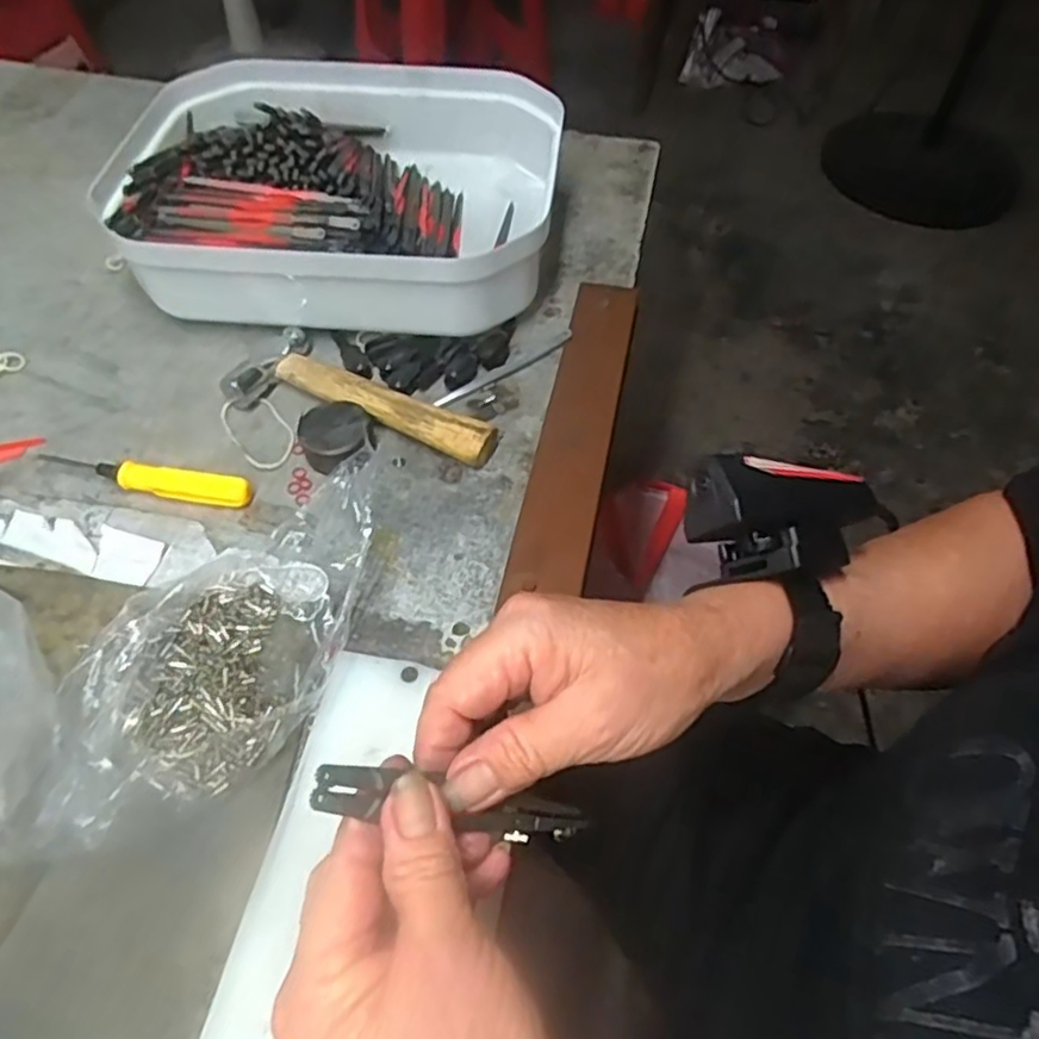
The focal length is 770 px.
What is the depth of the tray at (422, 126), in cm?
50.9
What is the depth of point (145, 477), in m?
0.406
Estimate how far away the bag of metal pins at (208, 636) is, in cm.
35.0
